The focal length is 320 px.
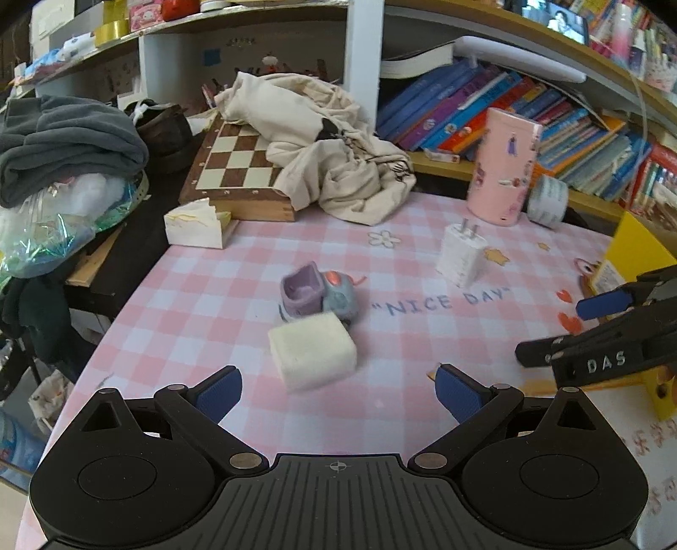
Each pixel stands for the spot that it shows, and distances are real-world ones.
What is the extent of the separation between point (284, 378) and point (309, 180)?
23.7 cm

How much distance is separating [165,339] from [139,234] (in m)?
0.164

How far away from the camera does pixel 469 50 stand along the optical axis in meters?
0.339

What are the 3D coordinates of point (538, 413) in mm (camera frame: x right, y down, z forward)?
(60, 37, 78)

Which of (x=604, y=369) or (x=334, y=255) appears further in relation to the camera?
(x=334, y=255)

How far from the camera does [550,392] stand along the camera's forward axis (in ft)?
0.710

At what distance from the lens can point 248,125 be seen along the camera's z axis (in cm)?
39.0

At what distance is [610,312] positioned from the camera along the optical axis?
0.613ft

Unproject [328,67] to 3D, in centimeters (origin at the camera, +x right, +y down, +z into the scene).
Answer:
(-2.5, -49.3, 56.8)

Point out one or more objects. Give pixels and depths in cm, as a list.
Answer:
- upright white charger plug (460, 256): 29.4 cm
- tape roll (548, 201): 39.5 cm
- purple-and-grey toy car (320, 296): 23.5 cm
- cream foam block (312, 358): 20.7 cm
- chessboard (239, 169): 36.1 cm
- tissue box (197, 224): 32.5 cm

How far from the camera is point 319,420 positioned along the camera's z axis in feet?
0.661

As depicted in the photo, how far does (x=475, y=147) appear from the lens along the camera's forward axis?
495 mm

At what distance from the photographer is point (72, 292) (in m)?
0.272

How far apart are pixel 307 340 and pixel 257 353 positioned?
0.051 m

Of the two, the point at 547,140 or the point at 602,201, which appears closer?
the point at 547,140

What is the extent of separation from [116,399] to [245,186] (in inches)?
12.69

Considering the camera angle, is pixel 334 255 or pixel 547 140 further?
pixel 547 140

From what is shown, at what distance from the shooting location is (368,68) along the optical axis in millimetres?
361
